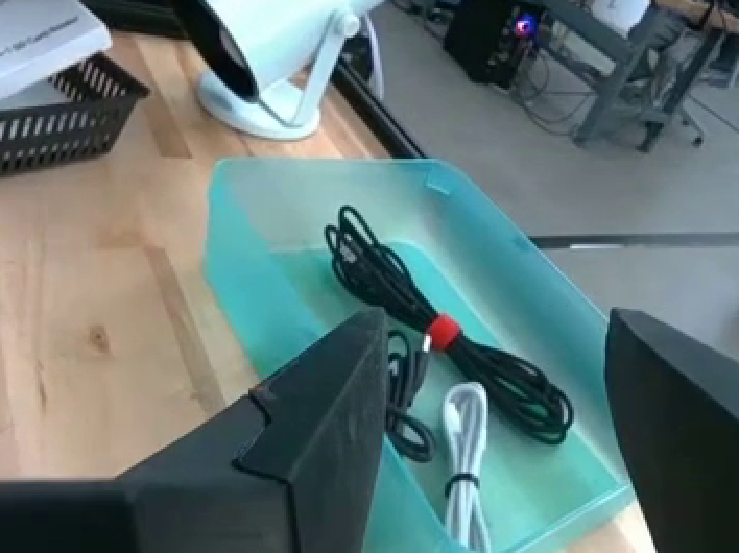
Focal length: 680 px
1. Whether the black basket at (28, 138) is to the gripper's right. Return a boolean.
False
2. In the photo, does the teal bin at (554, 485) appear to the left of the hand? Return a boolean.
False
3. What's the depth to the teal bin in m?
0.371
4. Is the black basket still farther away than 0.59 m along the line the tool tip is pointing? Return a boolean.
False
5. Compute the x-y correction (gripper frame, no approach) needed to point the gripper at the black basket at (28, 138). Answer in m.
left 0.246 / down 0.032
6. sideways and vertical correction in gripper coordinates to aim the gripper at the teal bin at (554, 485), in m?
right 0.049 / down 0.207
